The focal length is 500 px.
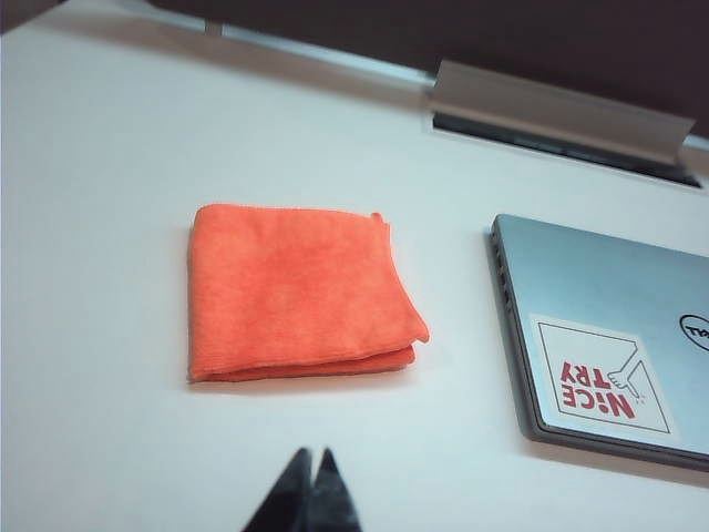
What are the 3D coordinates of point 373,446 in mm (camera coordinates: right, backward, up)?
(6, -299, -106)

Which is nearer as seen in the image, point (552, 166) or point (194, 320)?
point (194, 320)

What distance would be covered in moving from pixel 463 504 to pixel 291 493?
0.234 m

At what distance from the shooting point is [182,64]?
24.30 inches

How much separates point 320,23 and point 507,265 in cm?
45.3

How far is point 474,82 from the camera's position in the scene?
68.5cm

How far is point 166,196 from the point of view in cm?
42.7

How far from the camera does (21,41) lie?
1.891 feet

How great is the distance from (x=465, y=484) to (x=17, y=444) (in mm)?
242

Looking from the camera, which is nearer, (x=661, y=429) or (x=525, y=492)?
(x=525, y=492)

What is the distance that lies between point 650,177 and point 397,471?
1.872 feet

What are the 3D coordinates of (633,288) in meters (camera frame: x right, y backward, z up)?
(0.231, -0.433, -0.018)

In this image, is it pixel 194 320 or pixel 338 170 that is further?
pixel 338 170

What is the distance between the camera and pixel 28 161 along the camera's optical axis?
42.3 cm

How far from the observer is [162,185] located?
1.432ft

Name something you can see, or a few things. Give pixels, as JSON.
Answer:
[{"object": "metal cable tray", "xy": [554, 111]}]

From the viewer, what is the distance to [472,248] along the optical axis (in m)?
0.465

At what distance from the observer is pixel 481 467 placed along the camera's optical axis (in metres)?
0.303
